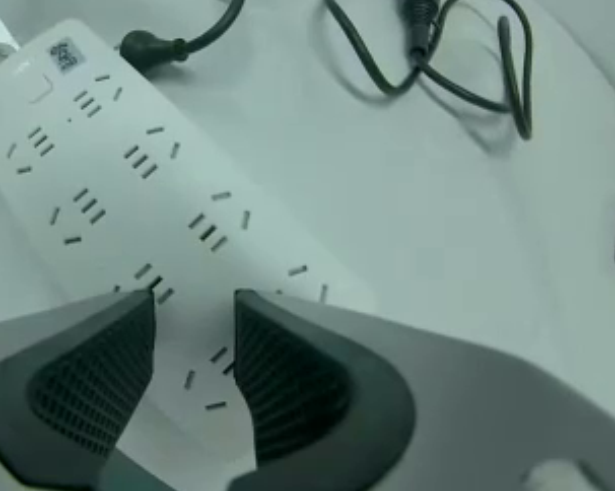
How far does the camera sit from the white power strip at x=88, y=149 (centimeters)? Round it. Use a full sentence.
Seen from the camera, the white power strip at x=88, y=149 lies at a depth of 10 cm.
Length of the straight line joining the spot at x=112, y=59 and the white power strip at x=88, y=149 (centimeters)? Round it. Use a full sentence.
The segment joining the spot at x=112, y=59 and the white power strip at x=88, y=149 has a length of 5 cm.
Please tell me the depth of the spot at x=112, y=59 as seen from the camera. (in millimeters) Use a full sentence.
The range from the camera to the spot at x=112, y=59 is 109 mm.
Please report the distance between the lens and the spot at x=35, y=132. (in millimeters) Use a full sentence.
Along the camera's viewing axis, the spot at x=35, y=132 is 93 mm out.
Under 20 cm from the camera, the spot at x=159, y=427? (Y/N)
Y.
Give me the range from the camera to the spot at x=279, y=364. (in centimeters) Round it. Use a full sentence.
Looking through the camera, the spot at x=279, y=364 is about 9 cm away.
